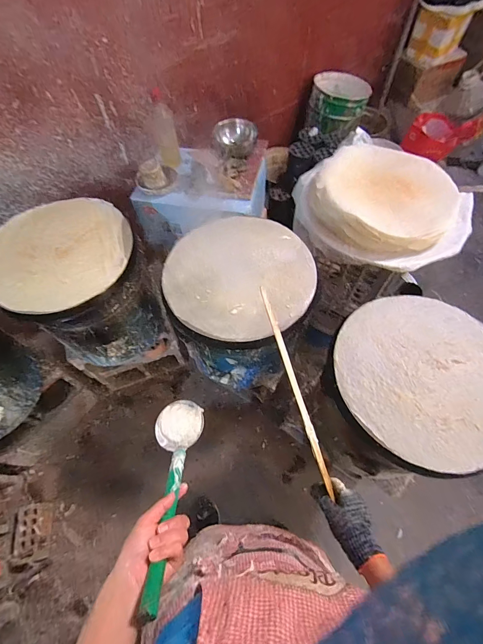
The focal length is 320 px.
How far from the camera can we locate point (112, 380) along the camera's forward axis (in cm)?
151.8

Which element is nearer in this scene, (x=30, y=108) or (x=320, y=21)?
(x=30, y=108)

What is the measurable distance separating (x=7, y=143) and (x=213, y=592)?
1.37 m

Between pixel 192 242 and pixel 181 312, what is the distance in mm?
230

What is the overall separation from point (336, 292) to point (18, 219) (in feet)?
3.36

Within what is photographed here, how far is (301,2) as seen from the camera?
1.42m

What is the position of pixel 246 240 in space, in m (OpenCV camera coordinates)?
(0.014, -0.222, 0.869)

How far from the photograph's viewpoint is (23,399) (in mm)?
1026

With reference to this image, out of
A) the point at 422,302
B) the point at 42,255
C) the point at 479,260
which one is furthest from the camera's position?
the point at 479,260

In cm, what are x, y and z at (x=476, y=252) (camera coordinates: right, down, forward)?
(147.6, -43.9, 199.4)

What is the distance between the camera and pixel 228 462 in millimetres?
1407

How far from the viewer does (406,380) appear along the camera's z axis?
66.9 cm

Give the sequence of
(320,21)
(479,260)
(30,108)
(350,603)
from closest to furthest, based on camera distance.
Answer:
(350,603)
(30,108)
(320,21)
(479,260)

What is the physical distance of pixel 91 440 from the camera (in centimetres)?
145.5

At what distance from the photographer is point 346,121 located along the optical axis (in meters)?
1.82

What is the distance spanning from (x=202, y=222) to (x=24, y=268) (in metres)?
0.53

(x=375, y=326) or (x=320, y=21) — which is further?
(x=320, y=21)

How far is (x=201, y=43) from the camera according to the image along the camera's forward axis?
127.1cm

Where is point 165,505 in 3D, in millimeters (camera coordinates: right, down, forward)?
(-108, 261, 452)

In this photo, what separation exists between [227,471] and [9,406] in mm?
867

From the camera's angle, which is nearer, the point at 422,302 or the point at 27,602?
the point at 422,302

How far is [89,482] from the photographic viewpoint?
138.4 centimetres

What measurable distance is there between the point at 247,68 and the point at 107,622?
1.90 metres
